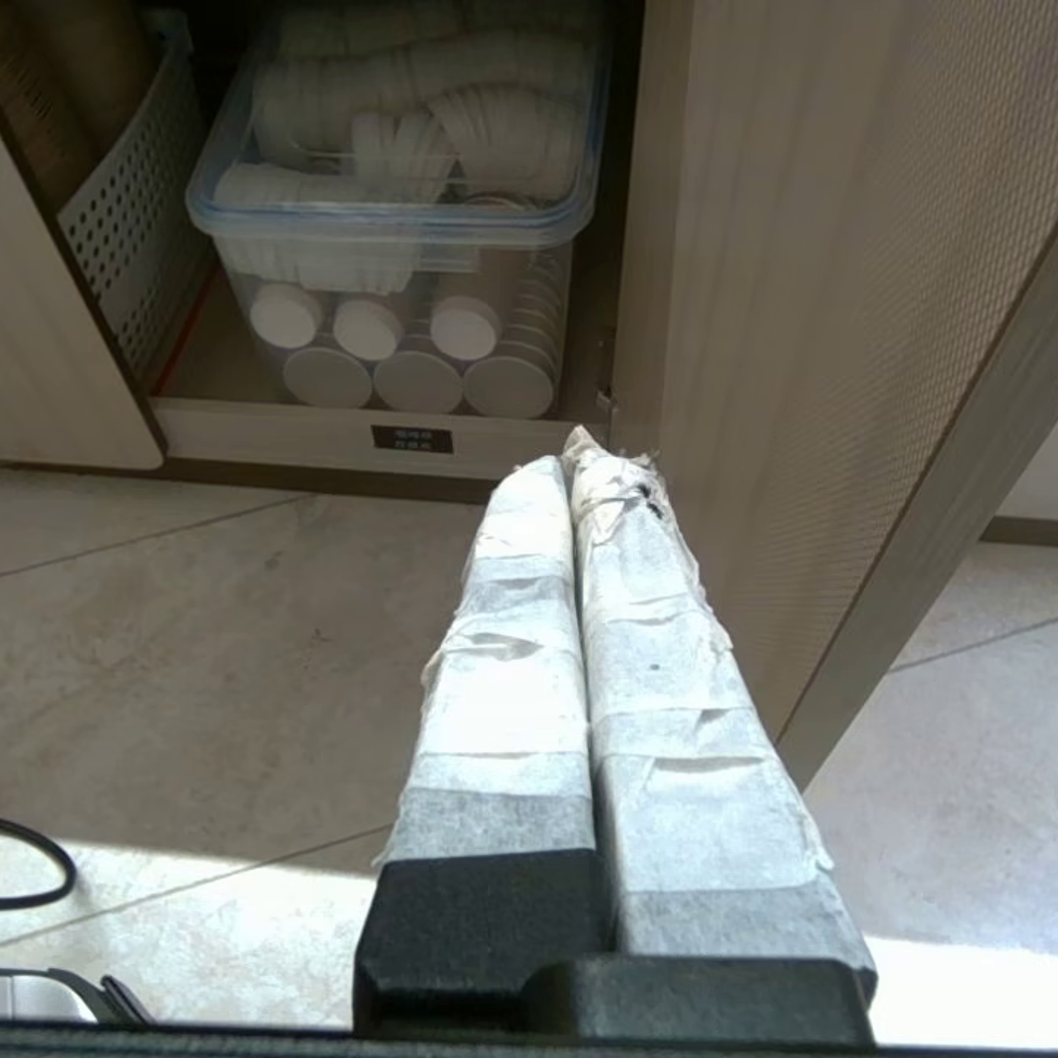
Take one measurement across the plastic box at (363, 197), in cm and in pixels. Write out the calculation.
True size ≈ 30.4 cm
Opposite edges: (189, 187), (591, 212)
Size in pixels = √((591 - 189)² + (212 - 187)²) = 403 px
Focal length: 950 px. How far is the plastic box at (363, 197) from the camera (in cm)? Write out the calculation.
Depth = focal length × true size / size in pixels = 950 × 30.4 / 403 = 71.7 cm
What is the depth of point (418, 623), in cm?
84.2
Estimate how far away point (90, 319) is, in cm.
73.0
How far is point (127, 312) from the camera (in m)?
0.842
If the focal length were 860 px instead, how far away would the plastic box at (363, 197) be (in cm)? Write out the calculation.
Depth = focal length × true size / size in pixels = 860 × 30.4 / 403 = 64.9 cm
